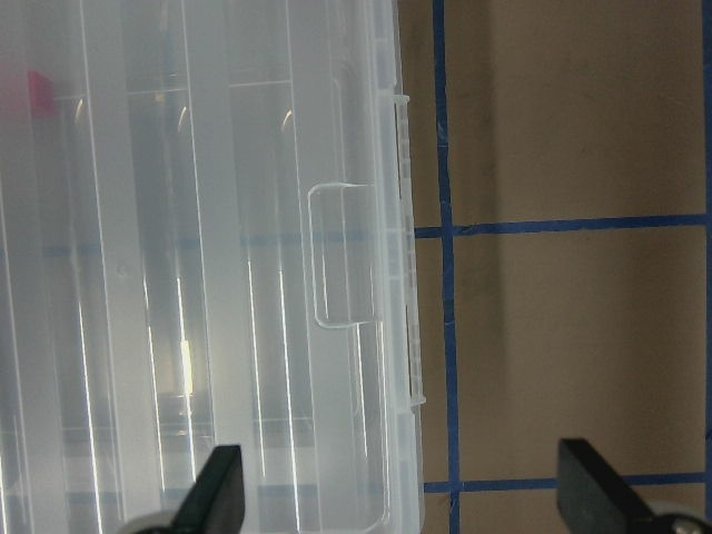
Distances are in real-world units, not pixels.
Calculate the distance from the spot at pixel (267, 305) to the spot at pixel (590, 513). 332mm
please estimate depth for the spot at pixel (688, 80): 455mm
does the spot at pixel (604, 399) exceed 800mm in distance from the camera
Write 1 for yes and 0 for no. 0
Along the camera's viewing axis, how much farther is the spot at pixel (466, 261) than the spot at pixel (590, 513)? 348mm
